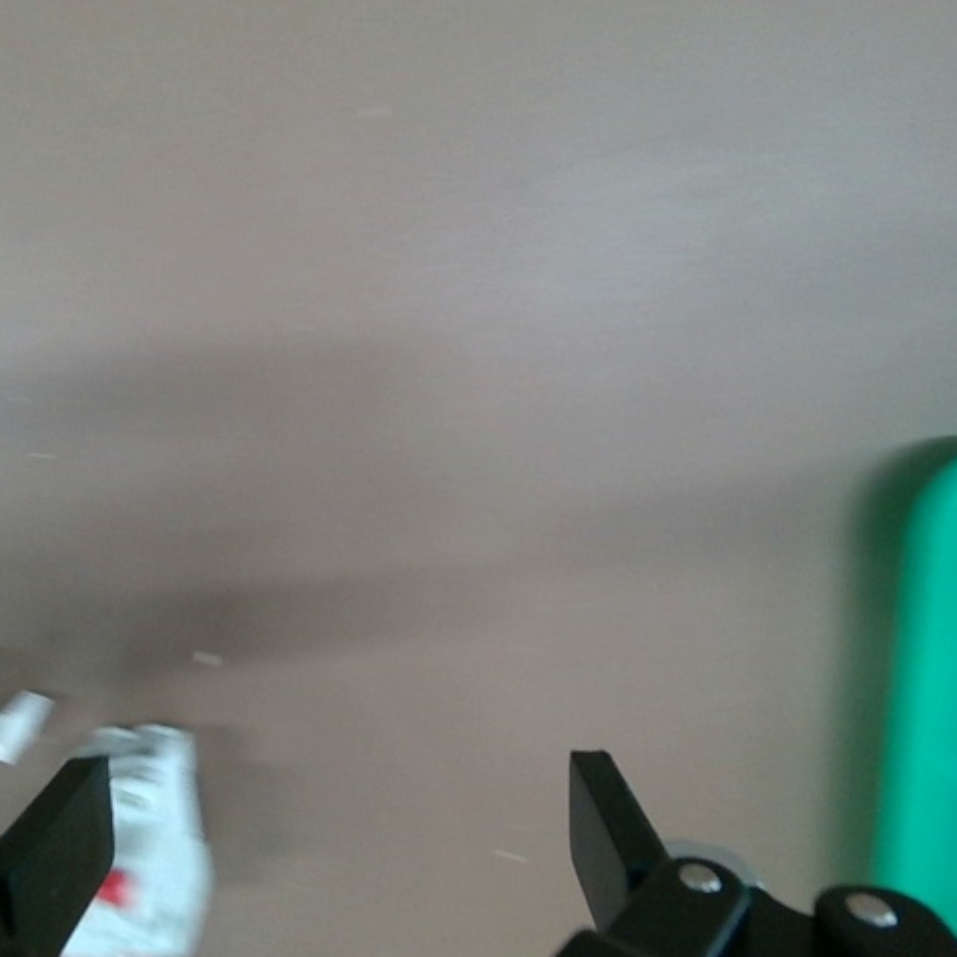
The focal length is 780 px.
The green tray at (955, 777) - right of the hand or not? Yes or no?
yes
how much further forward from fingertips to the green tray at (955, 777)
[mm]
In the pointing direction, the distance still to close between the jaws and the green tray at (955, 777) is 154 millimetres.
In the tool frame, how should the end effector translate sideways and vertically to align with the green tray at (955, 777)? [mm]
To line the gripper up with the green tray at (955, 777) in its own frame, it should move 254 millimetres to the right and 84 millimetres down.
